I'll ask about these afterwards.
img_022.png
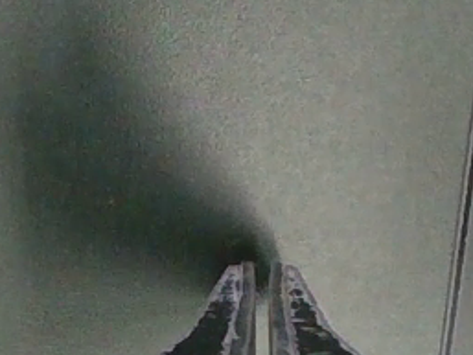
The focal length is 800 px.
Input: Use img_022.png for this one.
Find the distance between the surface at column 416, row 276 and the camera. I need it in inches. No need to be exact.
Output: about 6 in
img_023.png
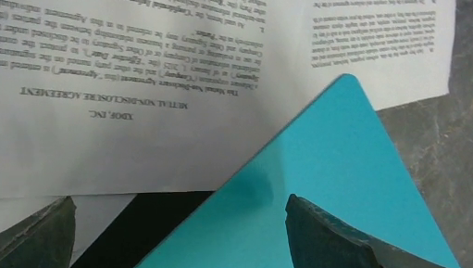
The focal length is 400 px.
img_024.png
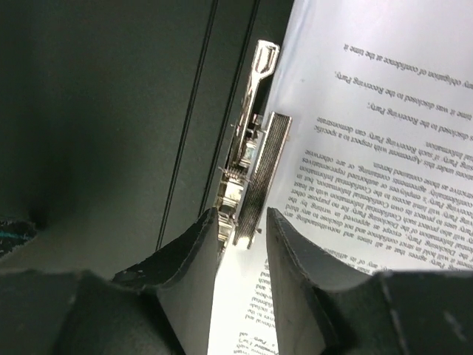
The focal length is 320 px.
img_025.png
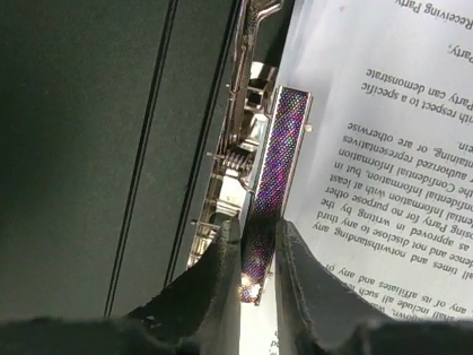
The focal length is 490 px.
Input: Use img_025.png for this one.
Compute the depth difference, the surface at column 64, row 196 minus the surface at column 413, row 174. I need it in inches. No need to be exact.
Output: about 1 in
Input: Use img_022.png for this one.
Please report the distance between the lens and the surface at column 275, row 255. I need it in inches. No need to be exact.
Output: about 6 in
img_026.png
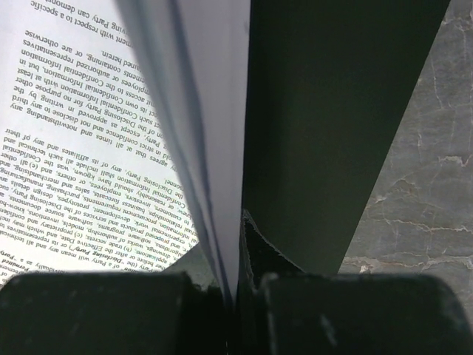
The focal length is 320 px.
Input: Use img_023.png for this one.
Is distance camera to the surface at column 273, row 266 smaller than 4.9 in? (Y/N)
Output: N
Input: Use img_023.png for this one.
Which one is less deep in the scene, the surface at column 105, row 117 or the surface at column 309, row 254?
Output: the surface at column 309, row 254
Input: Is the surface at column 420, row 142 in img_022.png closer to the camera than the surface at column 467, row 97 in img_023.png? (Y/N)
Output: Y
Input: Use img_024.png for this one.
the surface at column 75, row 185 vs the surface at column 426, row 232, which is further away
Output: the surface at column 75, row 185
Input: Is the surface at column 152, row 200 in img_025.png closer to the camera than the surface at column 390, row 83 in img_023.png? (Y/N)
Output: Y
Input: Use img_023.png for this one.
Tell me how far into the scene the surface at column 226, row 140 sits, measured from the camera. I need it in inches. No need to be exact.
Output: about 8 in
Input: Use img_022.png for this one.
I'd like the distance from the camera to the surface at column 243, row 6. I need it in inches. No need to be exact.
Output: about 5 in
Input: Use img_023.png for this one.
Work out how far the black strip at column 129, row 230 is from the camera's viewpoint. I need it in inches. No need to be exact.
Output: about 7 in
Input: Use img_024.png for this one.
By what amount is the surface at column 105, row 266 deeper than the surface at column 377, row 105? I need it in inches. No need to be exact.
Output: about 2 in
